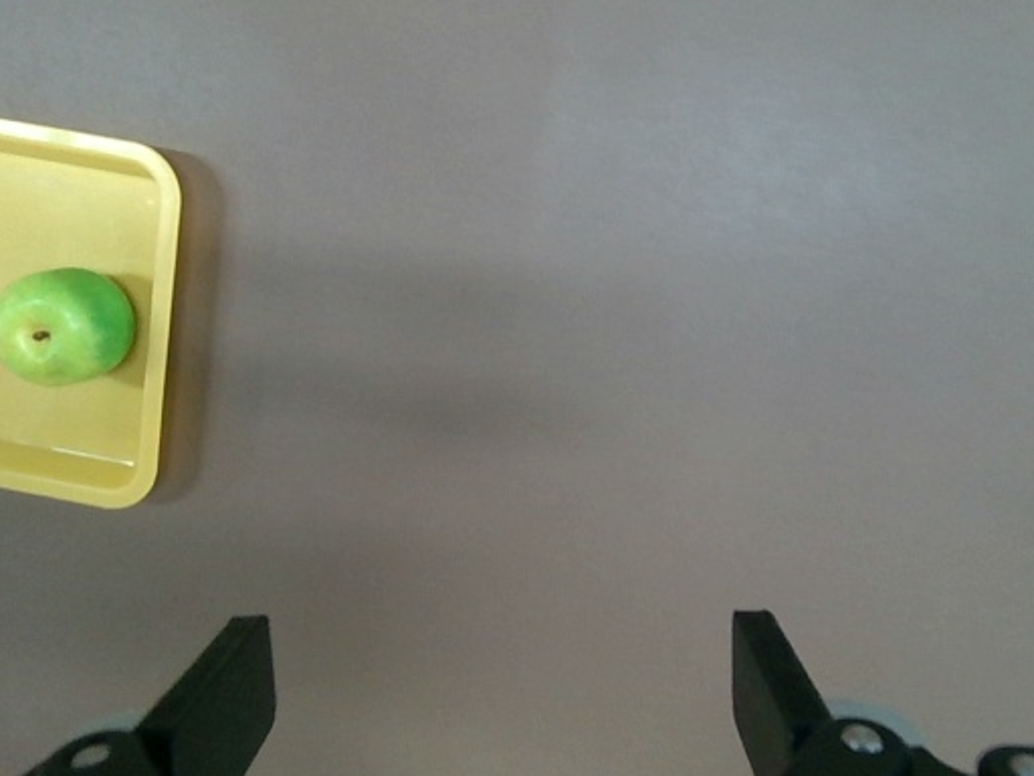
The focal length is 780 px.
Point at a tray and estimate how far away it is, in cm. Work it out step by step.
Pixel: (9, 199)
Edge pixels: (14, 489), (44, 127)
Apparent size = sqrt((44 - 14)**2 + (489 - 127)**2) = 363 px
True size ~ 25.7 cm
Depth = focal length * true size / apparent size = 780 * 25.7 / 363 = 55.2 cm
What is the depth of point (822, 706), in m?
0.114
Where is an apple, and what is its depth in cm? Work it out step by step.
Pixel: (61, 320)
Edge pixels: (53, 269), (75, 380)
Apparent size = sqrt((75 - 53)**2 + (380 - 269)**2) = 113 px
True size ~ 7.5 cm
Depth = focal length * true size / apparent size = 780 * 7.5 / 113 = 51.8 cm
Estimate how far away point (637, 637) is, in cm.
58.2
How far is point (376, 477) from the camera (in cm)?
57.6
